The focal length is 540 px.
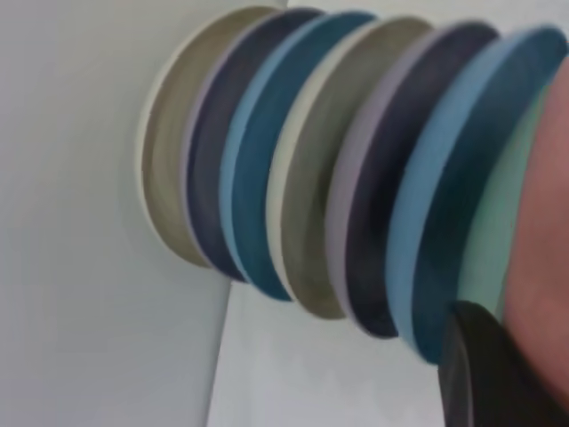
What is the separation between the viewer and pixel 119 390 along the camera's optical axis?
584 mm

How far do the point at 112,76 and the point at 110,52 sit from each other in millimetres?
21

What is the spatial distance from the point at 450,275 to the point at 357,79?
115 millimetres

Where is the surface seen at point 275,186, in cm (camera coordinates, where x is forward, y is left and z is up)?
(28.8, 0.8, 1.8)

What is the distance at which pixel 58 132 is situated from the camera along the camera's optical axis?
18.81 inches

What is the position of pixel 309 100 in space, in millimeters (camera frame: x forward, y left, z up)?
(282, -10, 62)

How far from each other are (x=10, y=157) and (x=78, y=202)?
2.78 inches

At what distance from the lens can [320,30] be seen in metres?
0.314

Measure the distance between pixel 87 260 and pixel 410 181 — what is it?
15.06 inches

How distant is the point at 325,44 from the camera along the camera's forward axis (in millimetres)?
313

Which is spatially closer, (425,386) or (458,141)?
(458,141)

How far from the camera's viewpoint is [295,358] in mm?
525

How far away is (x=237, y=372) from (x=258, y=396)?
0.108 ft

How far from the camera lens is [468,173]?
0.231 m

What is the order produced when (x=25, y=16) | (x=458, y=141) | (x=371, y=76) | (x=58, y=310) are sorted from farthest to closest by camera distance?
(x=58, y=310), (x=25, y=16), (x=371, y=76), (x=458, y=141)

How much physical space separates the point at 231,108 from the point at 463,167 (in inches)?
5.93

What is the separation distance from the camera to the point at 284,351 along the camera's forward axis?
0.532 m

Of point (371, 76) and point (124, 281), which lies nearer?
point (371, 76)

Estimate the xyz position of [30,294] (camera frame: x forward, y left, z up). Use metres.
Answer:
(0.497, 0.235, -0.068)

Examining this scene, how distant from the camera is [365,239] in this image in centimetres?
26.0

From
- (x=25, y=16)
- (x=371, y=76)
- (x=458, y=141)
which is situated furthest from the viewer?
(x=25, y=16)

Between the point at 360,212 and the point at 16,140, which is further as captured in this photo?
the point at 16,140

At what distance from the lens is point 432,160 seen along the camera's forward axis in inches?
9.03
